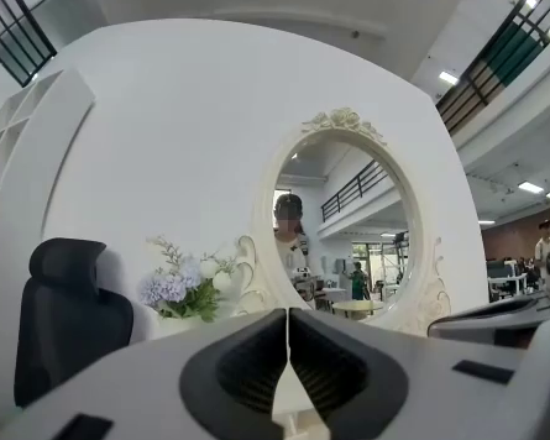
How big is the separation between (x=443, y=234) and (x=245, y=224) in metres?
0.64

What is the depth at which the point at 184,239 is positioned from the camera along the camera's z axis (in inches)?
18.00

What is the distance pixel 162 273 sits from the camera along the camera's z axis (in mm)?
297

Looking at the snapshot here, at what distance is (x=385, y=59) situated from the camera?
2.89 m

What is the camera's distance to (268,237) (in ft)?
1.43

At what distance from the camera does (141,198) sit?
50.3 cm

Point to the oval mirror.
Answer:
(346,231)

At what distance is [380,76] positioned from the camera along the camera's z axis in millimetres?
750

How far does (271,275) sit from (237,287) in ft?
0.27

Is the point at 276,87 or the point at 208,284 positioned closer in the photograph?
the point at 208,284

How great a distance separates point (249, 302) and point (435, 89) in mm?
5862

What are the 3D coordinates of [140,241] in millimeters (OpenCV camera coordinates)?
(-383, 62, 468)

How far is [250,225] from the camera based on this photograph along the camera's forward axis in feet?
1.49

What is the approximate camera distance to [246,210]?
46.9 cm

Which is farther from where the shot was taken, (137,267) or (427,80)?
(427,80)

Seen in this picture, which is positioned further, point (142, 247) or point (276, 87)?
point (276, 87)

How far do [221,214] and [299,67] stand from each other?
2.378 ft

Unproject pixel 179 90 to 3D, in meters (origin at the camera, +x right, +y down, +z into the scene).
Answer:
(-0.389, -0.522, 0.625)
